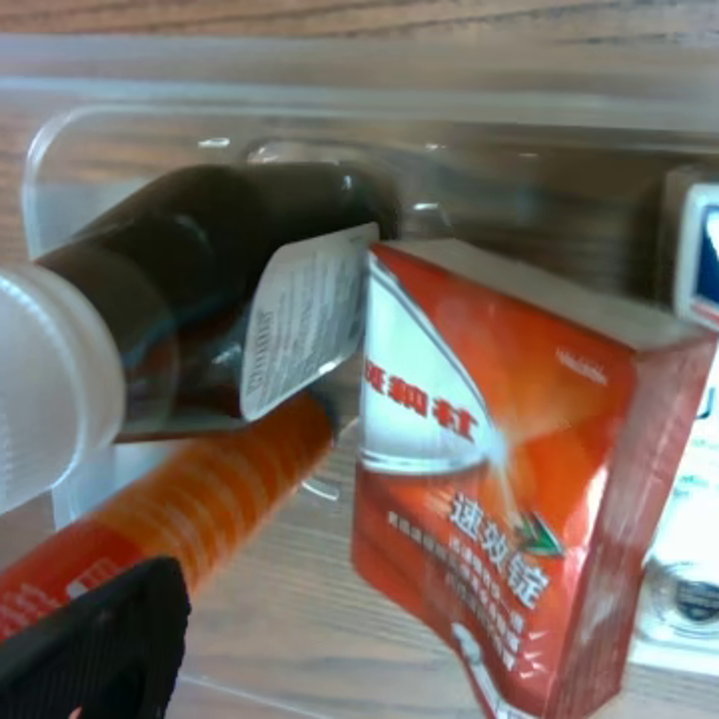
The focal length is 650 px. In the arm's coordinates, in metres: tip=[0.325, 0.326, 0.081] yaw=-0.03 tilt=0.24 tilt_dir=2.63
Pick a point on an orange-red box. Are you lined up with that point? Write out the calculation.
Orange-red box: at (530, 390)
Spot straight below the gripper: (483, 485)
Error right in the picture ≈ 0.008 m
Error up in the picture ≈ 0.020 m
Picture right, in the arm's axes = (cos(yaw), sin(yaw)) = (cos(-0.03), sin(-0.03)) = (1.000, -0.030)
Picture up, in the arm's axes = (-sin(yaw), cos(yaw)) = (0.030, 1.000)
Move = error right × picture right + error up × picture up = 0.008 × (1.000, -0.030) + 0.020 × (0.030, 1.000) = (0.009, 0.020) m
Target = tip + move = (0.325, 0.326) + (0.009, 0.020) = (0.334, 0.346) m
Distance to move = √(0.009² + 0.020²) = 0.022 m
Lined up (within 0.02 m)? 0.022 ≥ 0.02, so no
